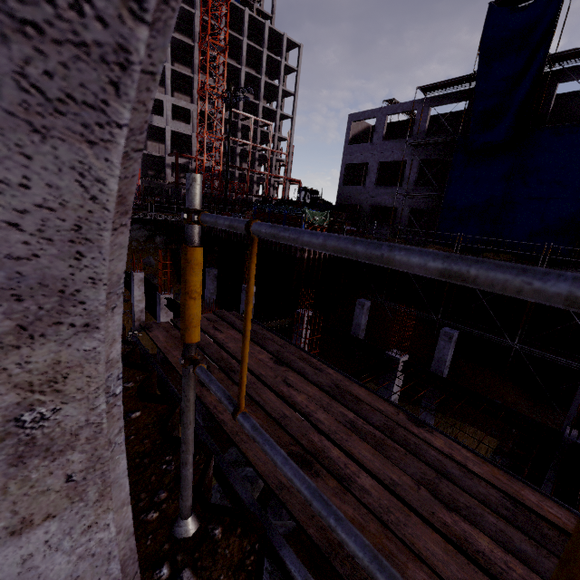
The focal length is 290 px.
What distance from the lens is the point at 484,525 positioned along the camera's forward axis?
1.53 meters

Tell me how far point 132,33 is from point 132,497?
5.68 feet

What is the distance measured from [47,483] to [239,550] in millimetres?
991

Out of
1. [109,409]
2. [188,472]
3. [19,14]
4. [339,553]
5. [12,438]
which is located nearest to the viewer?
[19,14]

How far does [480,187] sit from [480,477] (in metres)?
23.3

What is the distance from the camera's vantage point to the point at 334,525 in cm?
53

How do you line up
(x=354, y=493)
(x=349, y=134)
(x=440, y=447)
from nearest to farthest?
(x=354, y=493)
(x=440, y=447)
(x=349, y=134)

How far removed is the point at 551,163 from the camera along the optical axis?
17.3 m

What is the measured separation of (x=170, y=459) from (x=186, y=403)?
76cm

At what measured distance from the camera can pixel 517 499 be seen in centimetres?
171

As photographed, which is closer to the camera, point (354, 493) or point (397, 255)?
point (397, 255)

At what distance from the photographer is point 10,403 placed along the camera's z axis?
1.59ft

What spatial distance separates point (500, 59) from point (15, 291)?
27.0 m

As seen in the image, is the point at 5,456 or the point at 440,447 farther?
the point at 440,447

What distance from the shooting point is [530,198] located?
18094 millimetres

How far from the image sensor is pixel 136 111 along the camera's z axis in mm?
352

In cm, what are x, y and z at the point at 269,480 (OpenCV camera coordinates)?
(-12, 108, 164)

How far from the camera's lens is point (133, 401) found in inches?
80.0

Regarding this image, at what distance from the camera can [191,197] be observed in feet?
2.91

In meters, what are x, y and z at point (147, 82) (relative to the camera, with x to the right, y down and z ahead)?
(-0.16, -0.24, 0.33)

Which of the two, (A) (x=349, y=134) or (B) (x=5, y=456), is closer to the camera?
(B) (x=5, y=456)

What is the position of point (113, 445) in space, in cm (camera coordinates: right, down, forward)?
(-41, 36, 68)

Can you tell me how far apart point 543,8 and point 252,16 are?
4637 centimetres
